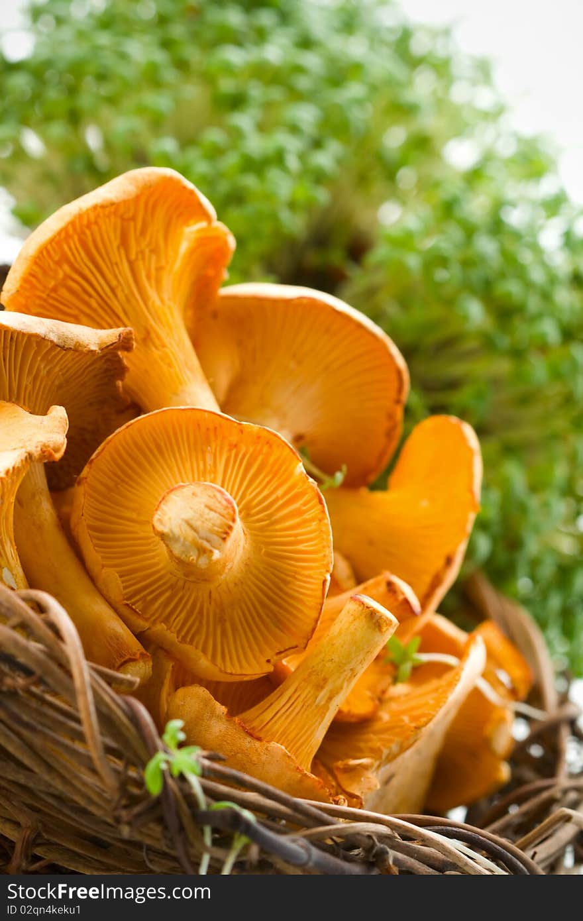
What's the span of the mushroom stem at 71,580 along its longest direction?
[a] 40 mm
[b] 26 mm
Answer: [a] 40 mm
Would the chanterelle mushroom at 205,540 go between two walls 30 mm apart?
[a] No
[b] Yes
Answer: [a] No
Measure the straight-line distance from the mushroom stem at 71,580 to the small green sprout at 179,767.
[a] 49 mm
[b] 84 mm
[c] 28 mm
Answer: [a] 49 mm
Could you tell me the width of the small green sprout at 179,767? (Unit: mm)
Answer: 9 mm
